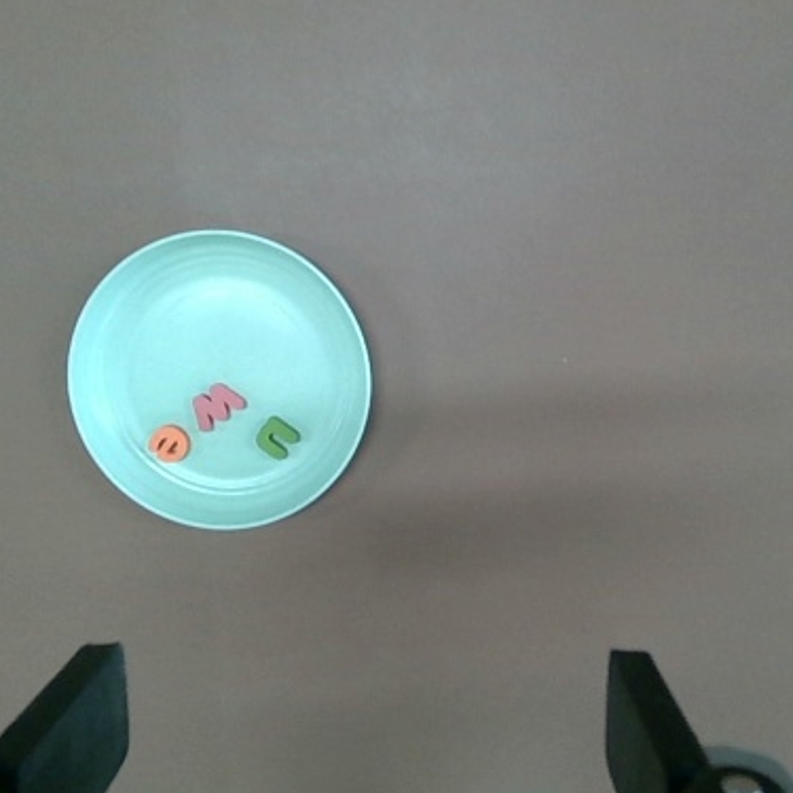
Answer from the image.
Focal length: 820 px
Input: In this image, how far are the gripper's fingertips from the blue plate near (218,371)? Answer in centimeters.
Output: Roughly 41.5 centimetres.
